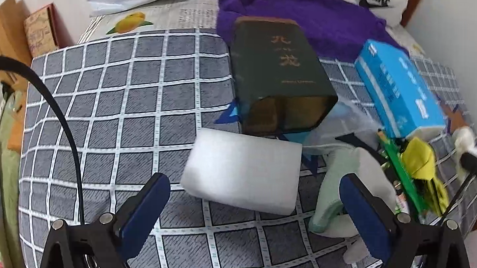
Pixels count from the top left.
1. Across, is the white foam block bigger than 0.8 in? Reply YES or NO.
YES
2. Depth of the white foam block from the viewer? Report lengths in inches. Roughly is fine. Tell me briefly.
Close to 5 in.
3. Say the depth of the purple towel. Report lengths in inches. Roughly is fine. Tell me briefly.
Maybe 14 in.
